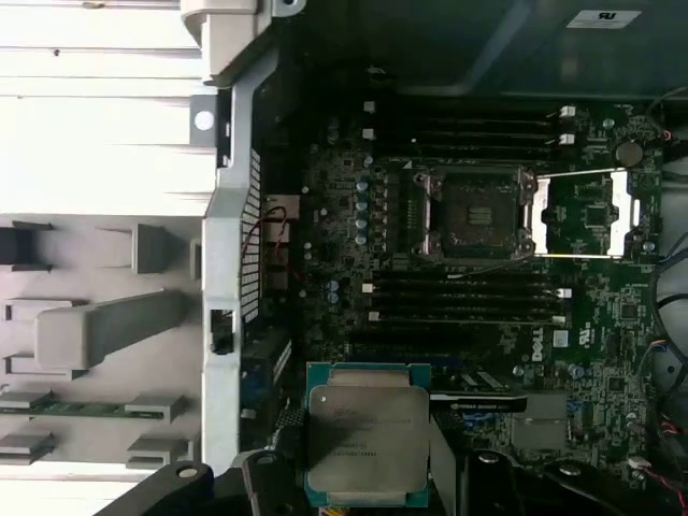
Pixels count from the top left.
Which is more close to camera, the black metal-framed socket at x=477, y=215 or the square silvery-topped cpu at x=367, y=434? the square silvery-topped cpu
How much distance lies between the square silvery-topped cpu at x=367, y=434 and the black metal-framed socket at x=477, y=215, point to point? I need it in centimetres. 22.8 centimetres
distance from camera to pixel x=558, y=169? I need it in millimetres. 331 millimetres
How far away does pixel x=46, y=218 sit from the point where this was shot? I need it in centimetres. 34.8 centimetres
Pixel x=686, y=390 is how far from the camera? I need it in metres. 0.333 metres
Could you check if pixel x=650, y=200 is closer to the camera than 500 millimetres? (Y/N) Y
